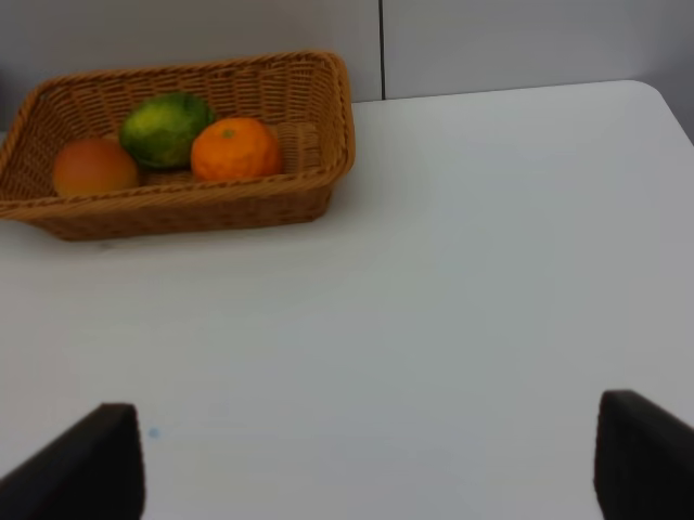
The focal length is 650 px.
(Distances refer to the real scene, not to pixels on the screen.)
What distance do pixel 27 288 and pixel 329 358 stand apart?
259mm

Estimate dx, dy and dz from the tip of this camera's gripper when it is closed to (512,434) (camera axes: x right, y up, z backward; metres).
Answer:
(0.099, -0.075, -0.288)

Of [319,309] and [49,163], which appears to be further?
[49,163]

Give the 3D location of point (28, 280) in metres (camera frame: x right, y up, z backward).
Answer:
(-0.258, -0.013, -0.538)

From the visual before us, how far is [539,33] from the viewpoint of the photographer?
0.61m

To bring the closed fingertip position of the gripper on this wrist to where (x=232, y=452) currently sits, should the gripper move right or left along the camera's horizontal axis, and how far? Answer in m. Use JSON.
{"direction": "left", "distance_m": 0.077}

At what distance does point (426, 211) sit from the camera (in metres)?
0.55

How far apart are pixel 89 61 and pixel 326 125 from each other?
0.23 metres

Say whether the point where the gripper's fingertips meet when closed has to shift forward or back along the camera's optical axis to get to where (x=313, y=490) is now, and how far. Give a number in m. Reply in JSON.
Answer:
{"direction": "forward", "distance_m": 0.275}

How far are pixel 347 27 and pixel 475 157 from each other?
0.543 ft

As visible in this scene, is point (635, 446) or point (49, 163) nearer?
point (635, 446)

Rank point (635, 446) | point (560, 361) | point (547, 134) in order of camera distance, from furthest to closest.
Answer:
point (547, 134)
point (560, 361)
point (635, 446)

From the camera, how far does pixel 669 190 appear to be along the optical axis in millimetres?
542

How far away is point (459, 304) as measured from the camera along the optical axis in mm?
481

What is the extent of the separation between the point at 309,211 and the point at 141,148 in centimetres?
15.9

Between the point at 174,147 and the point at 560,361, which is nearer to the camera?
the point at 560,361

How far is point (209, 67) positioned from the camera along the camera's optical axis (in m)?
0.60

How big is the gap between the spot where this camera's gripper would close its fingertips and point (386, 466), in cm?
29.7

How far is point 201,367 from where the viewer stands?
0.46 metres

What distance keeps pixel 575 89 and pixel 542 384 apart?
0.35 metres

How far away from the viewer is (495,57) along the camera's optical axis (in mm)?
627

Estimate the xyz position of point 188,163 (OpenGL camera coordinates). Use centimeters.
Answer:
(-13.9, 9.0, -57.9)

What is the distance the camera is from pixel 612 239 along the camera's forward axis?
51.0 cm

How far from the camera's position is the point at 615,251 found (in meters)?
0.50

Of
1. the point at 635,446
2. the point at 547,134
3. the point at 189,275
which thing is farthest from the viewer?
the point at 547,134

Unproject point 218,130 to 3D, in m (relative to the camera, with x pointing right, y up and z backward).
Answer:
(-0.105, 0.111, -0.542)

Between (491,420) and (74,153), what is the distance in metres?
0.39
